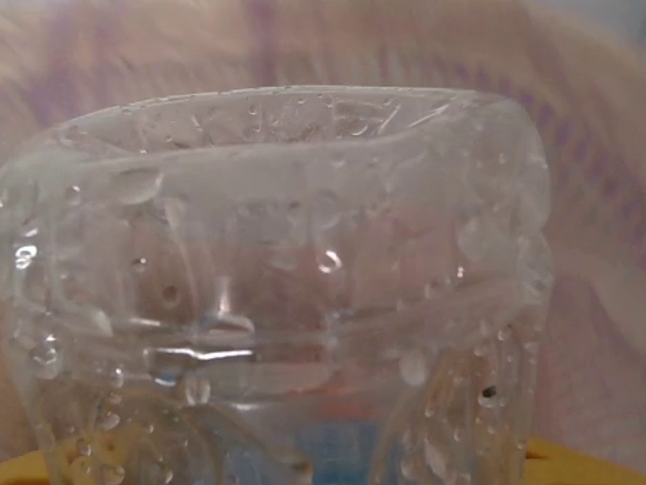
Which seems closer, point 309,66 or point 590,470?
point 590,470

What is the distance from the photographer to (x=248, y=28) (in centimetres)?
15.0

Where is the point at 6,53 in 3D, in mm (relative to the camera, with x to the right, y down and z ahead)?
(-94, -56, 158)

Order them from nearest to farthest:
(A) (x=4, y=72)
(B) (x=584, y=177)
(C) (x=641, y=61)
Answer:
(C) (x=641, y=61)
(B) (x=584, y=177)
(A) (x=4, y=72)

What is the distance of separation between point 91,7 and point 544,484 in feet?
0.515

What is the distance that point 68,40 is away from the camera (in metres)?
0.156

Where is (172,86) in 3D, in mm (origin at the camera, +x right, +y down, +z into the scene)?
(-45, -47, 164)

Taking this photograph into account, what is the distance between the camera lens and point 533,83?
0.136 meters

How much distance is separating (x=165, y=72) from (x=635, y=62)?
4.79 inches

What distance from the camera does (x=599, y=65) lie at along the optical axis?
121mm

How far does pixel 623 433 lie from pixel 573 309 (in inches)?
1.44

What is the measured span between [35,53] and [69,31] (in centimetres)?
1.4

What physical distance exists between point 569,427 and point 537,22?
0.406 ft

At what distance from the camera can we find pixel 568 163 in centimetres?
14.4

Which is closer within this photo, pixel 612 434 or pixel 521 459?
pixel 521 459

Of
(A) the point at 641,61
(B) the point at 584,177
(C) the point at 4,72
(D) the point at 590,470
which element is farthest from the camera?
(C) the point at 4,72

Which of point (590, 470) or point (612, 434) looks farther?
point (612, 434)

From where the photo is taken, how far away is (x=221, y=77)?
6.33 inches

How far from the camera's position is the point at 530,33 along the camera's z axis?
0.129 metres

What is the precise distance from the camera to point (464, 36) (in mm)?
138

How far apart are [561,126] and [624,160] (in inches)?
0.73

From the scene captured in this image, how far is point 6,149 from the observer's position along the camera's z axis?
186mm

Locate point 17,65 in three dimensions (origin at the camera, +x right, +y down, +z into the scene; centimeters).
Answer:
(-9.2, -5.3, 16.0)
